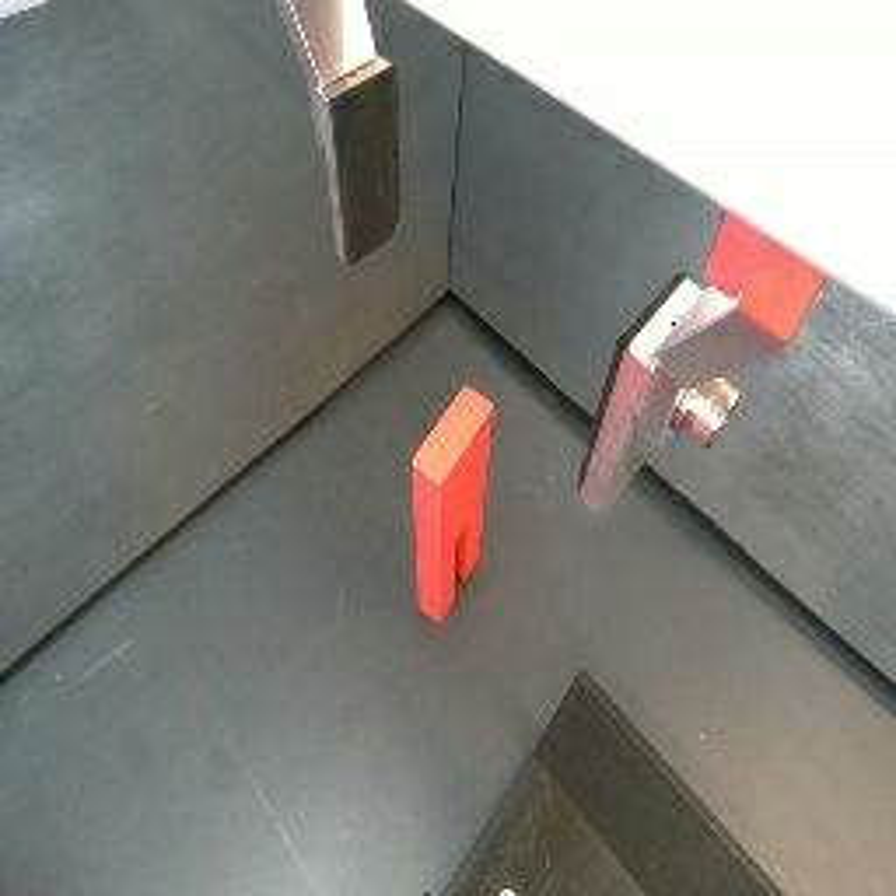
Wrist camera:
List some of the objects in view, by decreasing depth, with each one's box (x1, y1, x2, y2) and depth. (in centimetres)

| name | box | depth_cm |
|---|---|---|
| black plastic tray | [448, 672, 780, 896] | 24.5 |
| red arch block | [413, 385, 494, 623] | 22.3 |

